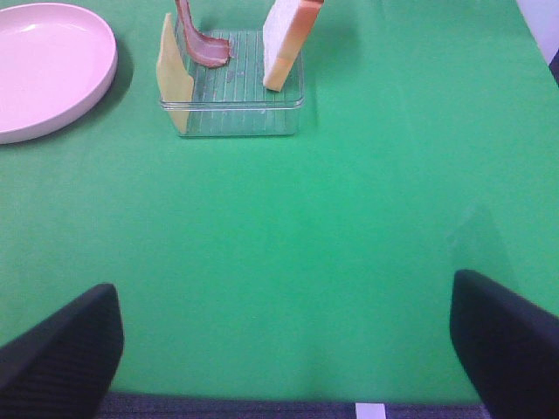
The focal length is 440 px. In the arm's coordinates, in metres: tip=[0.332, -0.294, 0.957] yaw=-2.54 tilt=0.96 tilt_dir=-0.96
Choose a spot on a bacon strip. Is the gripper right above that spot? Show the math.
Bacon strip: pixel (210, 51)
Where the gripper would land: (277, 417)
Error right in the image: about -0.075 m
Error up in the image: about 0.374 m
Image right, in the arm's axes = (cos(yaw), sin(yaw)) = (cos(-2.54), sin(-2.54)) = (-0.824, -0.566)
Image up, in the arm's axes = (-sin(yaw), cos(yaw)) = (0.566, -0.824)
Move = error right * image right + error up * image up = -0.075 * (-0.824, -0.566) + 0.374 * (0.566, -0.824) = (0.273, -0.266) m
New position = tip + move = (0.332, -0.294) + (0.273, -0.266) = (0.605, -0.560) m
Distance to move = sqrt(0.273^2 + (-0.266)^2) = 0.381 m
Lined up (within 0.02 m)? 0.381 >= 0.02, so no
